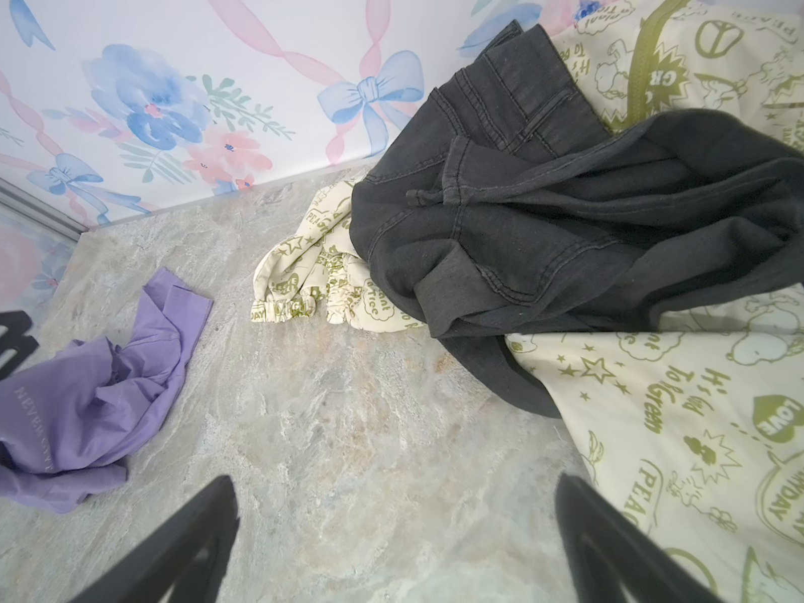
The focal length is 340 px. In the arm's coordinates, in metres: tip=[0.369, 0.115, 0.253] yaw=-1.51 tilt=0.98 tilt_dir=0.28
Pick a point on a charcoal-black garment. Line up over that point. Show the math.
Charcoal-black garment: pixel (592, 224)
Where the gripper would land: (479, 488)
Offset right in the picture: about 0.119 m
Offset up in the picture: about 0.175 m
Picture right, in the arm's axes = (cos(yaw), sin(yaw)) = (cos(-1.51), sin(-1.51)) = (0.061, -0.998)
Picture up, in the arm's axes = (-sin(yaw), cos(yaw)) = (0.998, 0.061)
Move = offset right * picture right + offset up * picture up = 0.119 * (0.061, -0.998) + 0.175 * (0.998, 0.061) = (0.182, -0.108) m
Goal = tip + move = (0.369, 0.115) + (0.182, -0.108) = (0.551, 0.007) m
Length of the move = sqrt(0.182^2 + (-0.108)^2) = 0.212 m
Lined up to begin with (within 0.02 m)? 0.212 >= 0.02, so no
